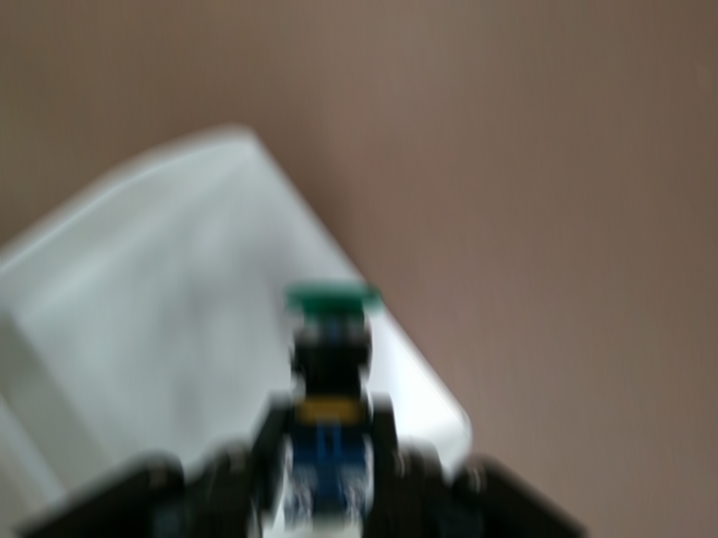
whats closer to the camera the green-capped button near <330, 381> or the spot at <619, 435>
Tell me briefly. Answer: The green-capped button near <330, 381> is nearer the lens.
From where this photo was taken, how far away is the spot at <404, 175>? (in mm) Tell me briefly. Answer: 379 millimeters.
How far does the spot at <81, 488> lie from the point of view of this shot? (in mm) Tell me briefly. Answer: The camera is 299 millimeters from the spot at <81, 488>.
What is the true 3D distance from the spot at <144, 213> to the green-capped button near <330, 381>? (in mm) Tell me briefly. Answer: Around 224 millimeters, point to point.
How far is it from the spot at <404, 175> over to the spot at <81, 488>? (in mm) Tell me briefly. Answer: It comes to 340 millimeters.
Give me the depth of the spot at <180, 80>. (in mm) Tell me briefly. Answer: Roughly 395 millimeters from the viewpoint.
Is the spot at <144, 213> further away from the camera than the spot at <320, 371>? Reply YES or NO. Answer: YES
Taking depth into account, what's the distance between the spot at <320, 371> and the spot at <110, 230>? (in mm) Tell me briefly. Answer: Best guess: 222 millimeters.
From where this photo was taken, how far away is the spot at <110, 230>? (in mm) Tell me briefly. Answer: 293 millimeters or so.
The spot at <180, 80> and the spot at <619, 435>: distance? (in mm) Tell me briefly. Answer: Best guess: 494 millimeters.
